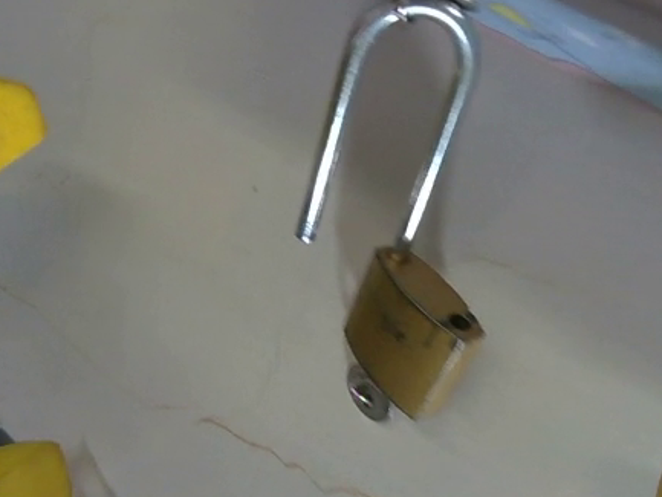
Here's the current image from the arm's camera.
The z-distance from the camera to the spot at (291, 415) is 17cm.
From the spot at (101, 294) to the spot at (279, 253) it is 8cm.
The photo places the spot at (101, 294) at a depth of 22cm.
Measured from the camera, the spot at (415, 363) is 12cm away.
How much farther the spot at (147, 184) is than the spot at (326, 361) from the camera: 4cm.
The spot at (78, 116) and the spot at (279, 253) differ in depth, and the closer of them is the spot at (279, 253).
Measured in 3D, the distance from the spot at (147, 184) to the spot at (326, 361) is 9cm.
